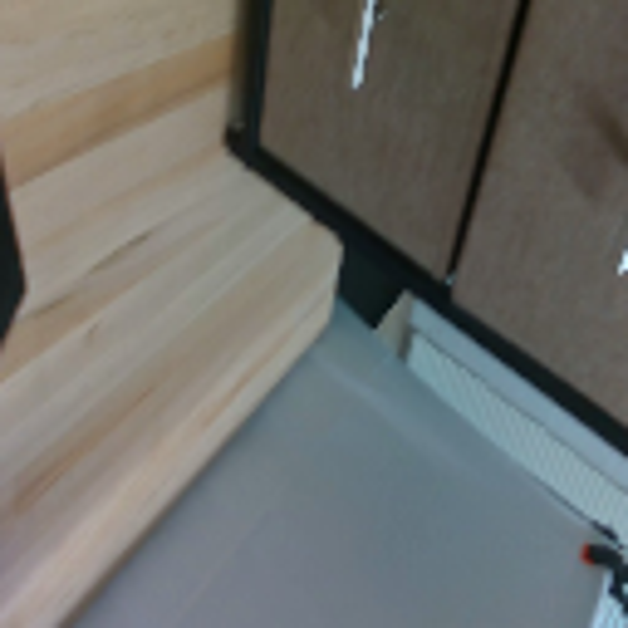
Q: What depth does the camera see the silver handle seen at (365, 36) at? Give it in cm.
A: I'd say 47.3 centimetres.
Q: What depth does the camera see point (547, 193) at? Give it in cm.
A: I'd say 42.7 centimetres.
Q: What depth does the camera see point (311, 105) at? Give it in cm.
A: I'd say 52.2 centimetres.
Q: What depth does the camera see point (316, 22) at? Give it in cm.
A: I'd say 49.8 centimetres.
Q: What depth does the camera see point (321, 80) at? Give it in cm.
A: I'd say 51.0 centimetres.
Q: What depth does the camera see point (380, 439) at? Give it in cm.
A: I'd say 91.9 centimetres.
